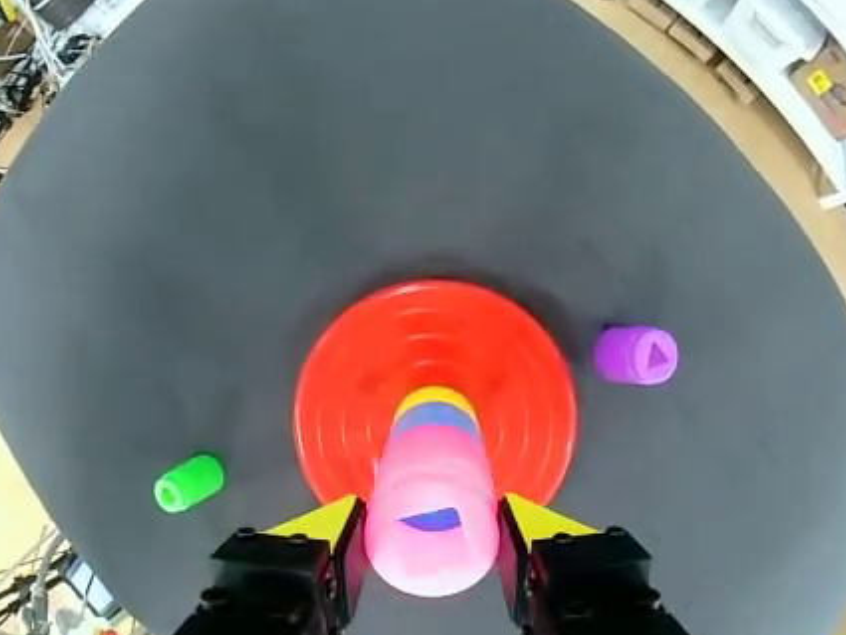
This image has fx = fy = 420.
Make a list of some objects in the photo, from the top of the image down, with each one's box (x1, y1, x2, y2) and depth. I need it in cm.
- cardboard box: [667, 16, 717, 64], 90.5 cm
- cardboard box: [715, 60, 758, 106], 90.6 cm
- red plate: [293, 281, 577, 504], 23.6 cm
- purple cup: [593, 326, 679, 386], 22.1 cm

